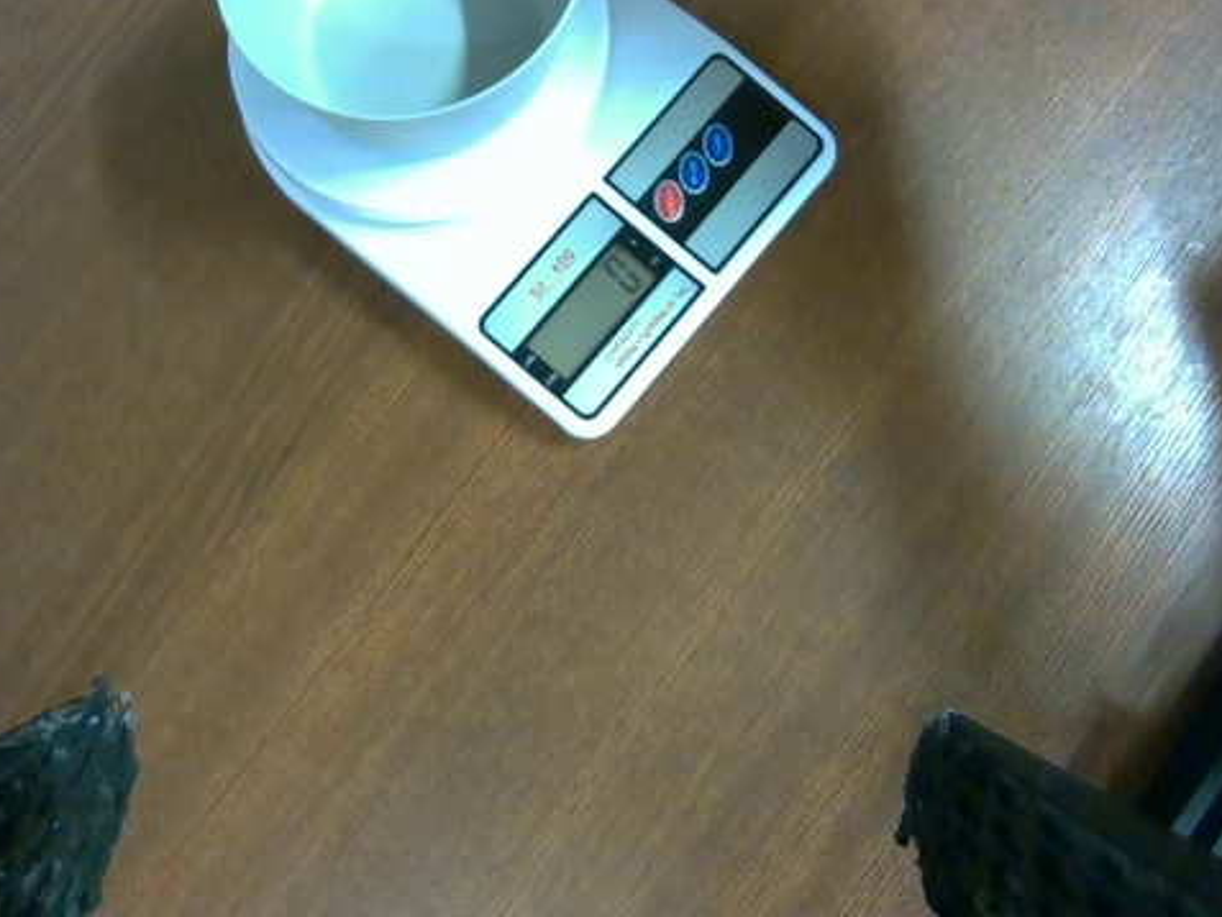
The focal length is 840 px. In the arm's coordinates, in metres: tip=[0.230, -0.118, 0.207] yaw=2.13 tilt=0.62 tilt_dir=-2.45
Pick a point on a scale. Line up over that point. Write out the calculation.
Scale: at (570, 236)
Going straight down, the gripper lands at: (583, 644)
Error right in the image ≈ -0.005 m
Error up in the image ≈ 0.149 m
Image right, in the arm's axes = (cos(yaw), sin(yaw)) = (cos(2.13), sin(2.13)) = (-0.531, 0.848)
Image up, in the arm's axes = (-sin(yaw), cos(yaw)) = (-0.848, -0.531)
Move = error right × image right + error up × image up = -0.005 × (-0.531, 0.848) + 0.149 × (-0.848, -0.531) = (-0.124, -0.083) m
New position = tip + move = (0.230, -0.118) + (-0.124, -0.083) = (0.106, -0.201) m
Distance to move = √((-0.124)² + (-0.083)²) = 0.149 m
Lined up before the move (within 0.02 m)? 0.149 ≥ 0.02, so no
